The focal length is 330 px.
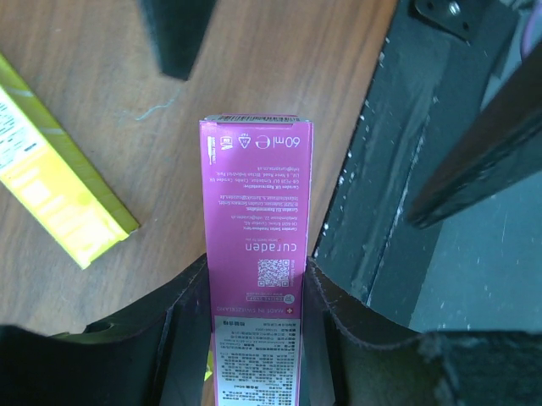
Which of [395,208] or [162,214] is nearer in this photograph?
[162,214]

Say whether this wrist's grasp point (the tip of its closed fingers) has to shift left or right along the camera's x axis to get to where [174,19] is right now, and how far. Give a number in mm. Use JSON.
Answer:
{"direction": "left", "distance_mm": 22}

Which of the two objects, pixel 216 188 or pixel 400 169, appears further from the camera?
pixel 400 169

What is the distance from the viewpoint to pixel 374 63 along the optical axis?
28.8 cm

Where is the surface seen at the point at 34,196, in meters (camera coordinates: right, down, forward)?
(-0.148, -0.006, 0.200)

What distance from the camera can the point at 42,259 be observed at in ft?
0.766

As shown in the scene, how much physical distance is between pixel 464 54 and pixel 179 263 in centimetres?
31.6

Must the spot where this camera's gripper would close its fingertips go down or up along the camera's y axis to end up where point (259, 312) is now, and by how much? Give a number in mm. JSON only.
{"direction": "down", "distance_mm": 18}

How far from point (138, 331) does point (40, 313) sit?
9.04 inches

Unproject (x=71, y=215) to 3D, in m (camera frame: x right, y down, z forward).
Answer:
(-0.129, 0.006, 0.205)

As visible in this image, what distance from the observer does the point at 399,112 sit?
0.961ft

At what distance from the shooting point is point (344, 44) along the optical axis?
0.280m

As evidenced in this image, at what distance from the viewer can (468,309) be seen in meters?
0.323

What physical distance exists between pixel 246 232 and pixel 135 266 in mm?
167

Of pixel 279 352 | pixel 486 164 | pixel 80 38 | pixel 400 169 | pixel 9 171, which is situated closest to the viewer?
pixel 486 164

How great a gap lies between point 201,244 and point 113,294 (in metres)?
0.074

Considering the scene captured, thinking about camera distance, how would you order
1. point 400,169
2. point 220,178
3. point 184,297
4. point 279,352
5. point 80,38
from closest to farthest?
point 184,297
point 220,178
point 279,352
point 80,38
point 400,169

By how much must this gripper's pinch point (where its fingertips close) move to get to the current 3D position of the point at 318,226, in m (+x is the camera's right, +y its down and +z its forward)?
(0.045, -0.007, 0.136)

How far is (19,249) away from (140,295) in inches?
3.47

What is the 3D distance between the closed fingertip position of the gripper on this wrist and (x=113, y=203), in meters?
0.134

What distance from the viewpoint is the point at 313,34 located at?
27.3 cm

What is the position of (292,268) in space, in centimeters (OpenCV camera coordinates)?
(0.6, 2.3, 12.3)

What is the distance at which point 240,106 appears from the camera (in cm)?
26.2

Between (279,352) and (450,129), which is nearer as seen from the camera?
(279,352)

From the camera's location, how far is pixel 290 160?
110 millimetres

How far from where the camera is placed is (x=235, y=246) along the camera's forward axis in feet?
0.394

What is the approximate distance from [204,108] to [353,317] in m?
0.217
